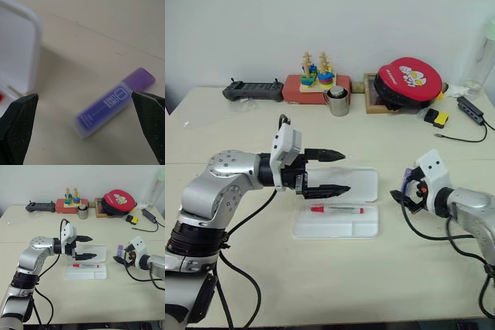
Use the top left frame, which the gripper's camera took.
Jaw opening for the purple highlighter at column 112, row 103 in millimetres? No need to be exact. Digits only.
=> 25
